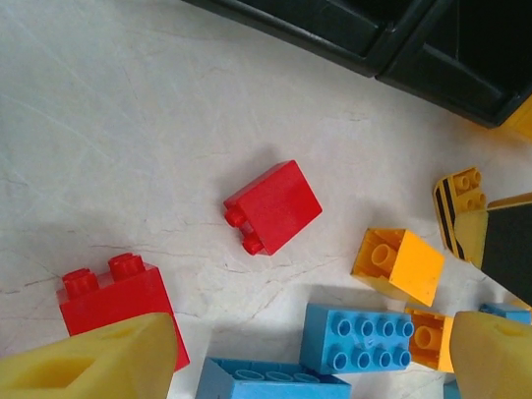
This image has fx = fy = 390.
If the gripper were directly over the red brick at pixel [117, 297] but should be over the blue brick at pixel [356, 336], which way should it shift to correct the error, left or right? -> right
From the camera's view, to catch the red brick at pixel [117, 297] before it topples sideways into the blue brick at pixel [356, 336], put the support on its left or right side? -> right
